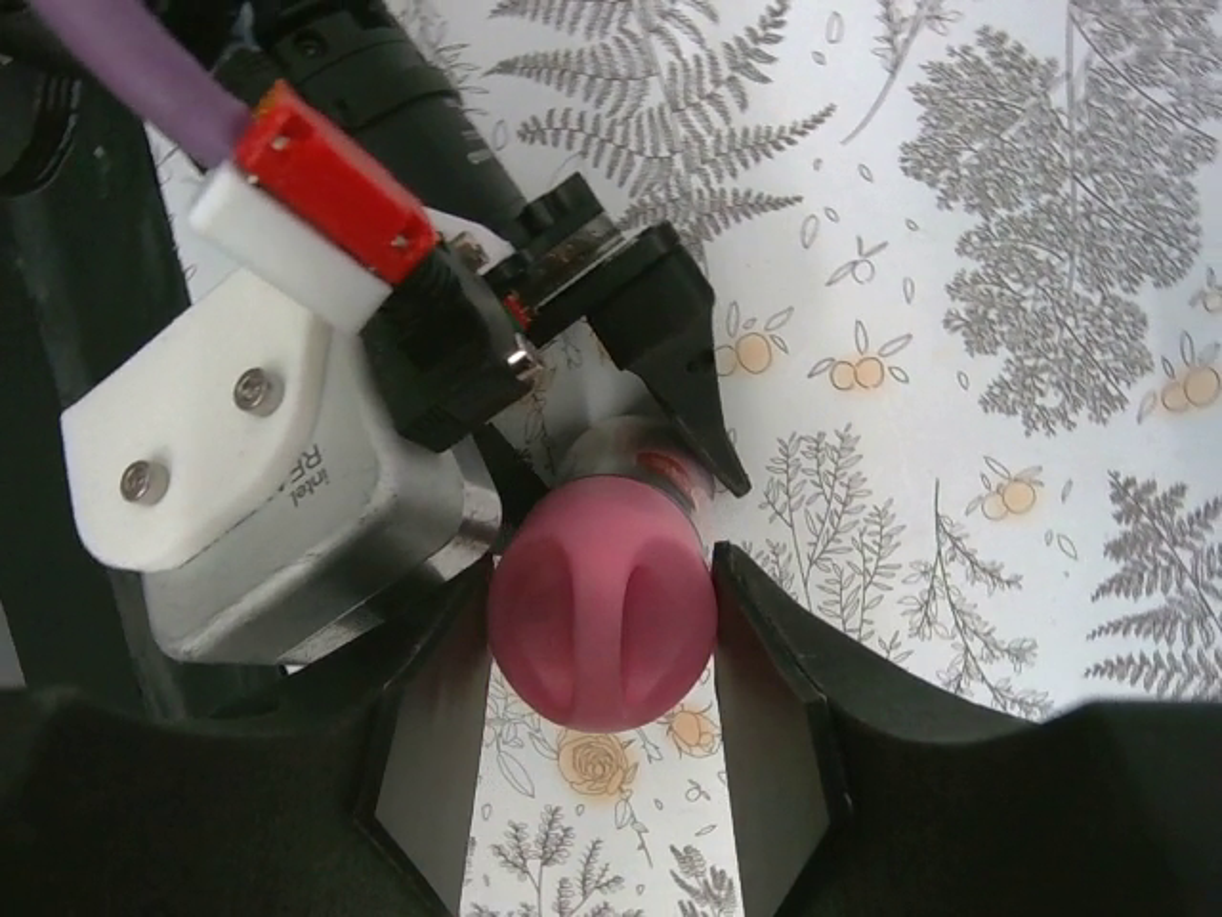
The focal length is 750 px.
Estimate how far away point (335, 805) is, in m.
0.06
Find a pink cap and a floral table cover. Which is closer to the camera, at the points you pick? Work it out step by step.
Pink cap: at (600, 600), depth: about 12.1 cm
Floral table cover: at (948, 205), depth: about 22.6 cm
Compare the depths: 12.1 < 22.6
Answer: pink cap
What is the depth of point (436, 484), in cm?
9.0
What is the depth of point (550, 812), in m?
0.28
